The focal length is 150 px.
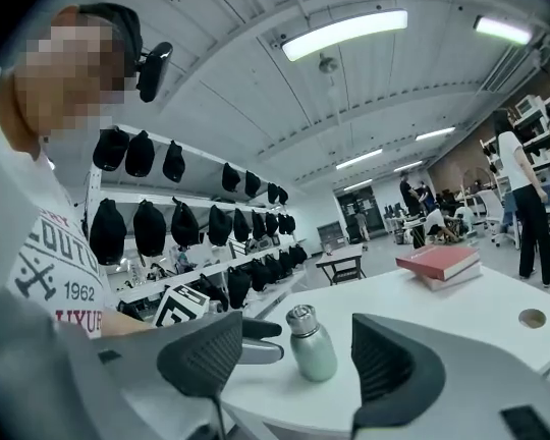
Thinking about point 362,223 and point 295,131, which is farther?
point 362,223

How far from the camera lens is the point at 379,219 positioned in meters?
4.486

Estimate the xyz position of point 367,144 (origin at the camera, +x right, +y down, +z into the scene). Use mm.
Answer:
(2347, -2064, 3462)

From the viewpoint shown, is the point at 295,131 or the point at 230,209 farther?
the point at 295,131

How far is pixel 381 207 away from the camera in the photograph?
14.904ft

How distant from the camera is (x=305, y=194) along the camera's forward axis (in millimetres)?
5081

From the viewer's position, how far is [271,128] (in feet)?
8.077

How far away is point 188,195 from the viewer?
1.589 m

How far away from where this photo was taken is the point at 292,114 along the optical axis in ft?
7.354

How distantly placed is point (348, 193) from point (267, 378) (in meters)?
5.419

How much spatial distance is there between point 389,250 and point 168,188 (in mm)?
4789

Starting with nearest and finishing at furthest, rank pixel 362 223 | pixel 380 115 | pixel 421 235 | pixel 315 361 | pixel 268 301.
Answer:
pixel 315 361 < pixel 268 301 < pixel 421 235 < pixel 380 115 < pixel 362 223

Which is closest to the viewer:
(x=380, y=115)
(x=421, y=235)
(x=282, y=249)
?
(x=282, y=249)

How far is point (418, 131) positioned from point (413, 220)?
114.75 inches

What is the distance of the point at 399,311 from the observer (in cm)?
27.2

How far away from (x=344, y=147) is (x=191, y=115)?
3.236 metres

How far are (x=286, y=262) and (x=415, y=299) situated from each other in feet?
4.258

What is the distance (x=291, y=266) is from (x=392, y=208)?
15.843 ft

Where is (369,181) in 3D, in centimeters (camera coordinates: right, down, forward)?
(317.7, -138.4, 467.2)

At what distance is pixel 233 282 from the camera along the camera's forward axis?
868mm

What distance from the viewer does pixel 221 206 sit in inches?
43.39

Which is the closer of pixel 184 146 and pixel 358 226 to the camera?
pixel 184 146

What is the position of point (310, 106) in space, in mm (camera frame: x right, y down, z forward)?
(498, -1787, 2116)
